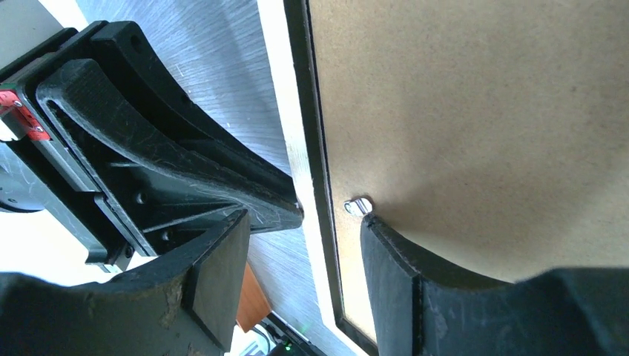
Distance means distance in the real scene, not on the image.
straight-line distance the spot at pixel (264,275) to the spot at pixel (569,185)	35cm
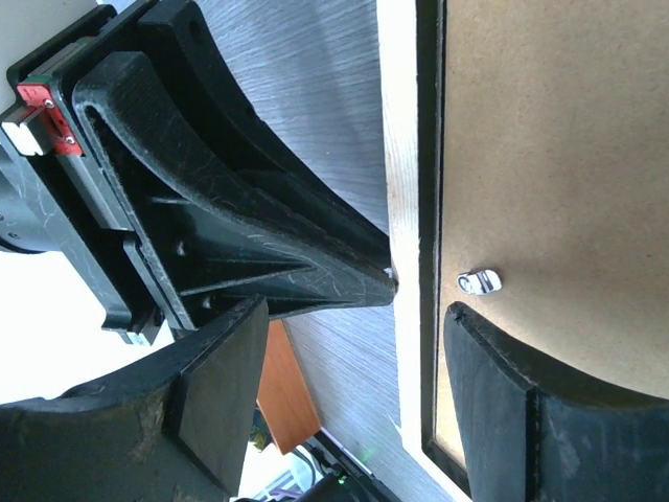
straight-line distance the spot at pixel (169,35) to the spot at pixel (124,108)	4cm
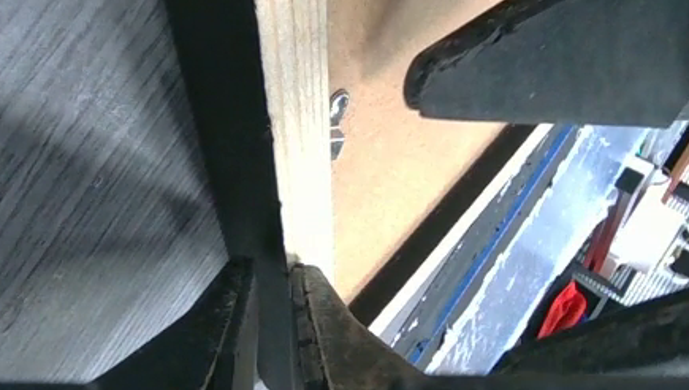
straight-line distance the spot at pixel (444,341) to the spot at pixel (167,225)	33cm
